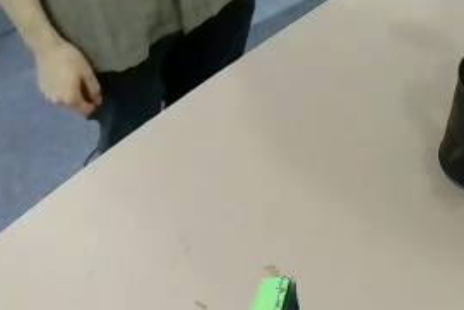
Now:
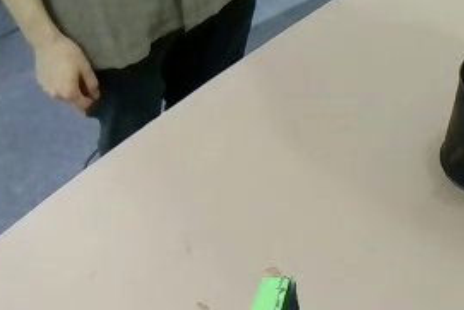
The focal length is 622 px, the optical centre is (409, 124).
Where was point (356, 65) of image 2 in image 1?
[355, 64]
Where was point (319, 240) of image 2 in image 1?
[318, 239]
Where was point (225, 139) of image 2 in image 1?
[223, 138]
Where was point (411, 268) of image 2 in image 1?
[410, 267]
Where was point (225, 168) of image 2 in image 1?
[223, 167]
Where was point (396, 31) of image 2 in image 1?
[395, 30]
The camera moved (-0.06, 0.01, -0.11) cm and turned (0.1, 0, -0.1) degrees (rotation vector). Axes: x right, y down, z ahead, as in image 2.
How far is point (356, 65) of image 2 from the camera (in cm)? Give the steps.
In image 1: (355, 64)
Lens distortion: small
Without the rotation = (355, 64) rotated by (-0.1, 0, 0.1) degrees = (355, 65)
Shift in x = 355 - 356 = -1 px, too small to triangulate
Estimated depth ≈ 60.3 cm
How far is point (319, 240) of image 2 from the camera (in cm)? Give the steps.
In image 1: (318, 239)
Lens distortion: small
Without the rotation = (318, 239) rotated by (-0.1, 0, 0.1) degrees = (318, 240)
Shift in x = 318 - 319 = -1 px, too small to triangulate
Estimated depth ≈ 46.5 cm
